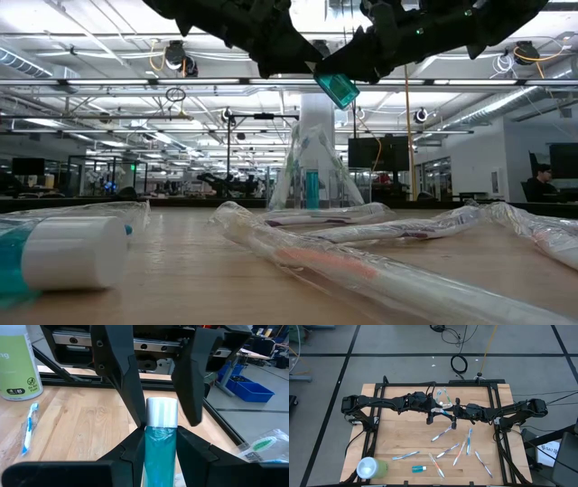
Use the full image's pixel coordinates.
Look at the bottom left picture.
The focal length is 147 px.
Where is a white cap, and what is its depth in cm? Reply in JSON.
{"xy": [161, 412], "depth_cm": 9.5}
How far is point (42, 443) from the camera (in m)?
0.326
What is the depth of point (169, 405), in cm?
9.6
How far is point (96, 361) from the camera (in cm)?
12.5
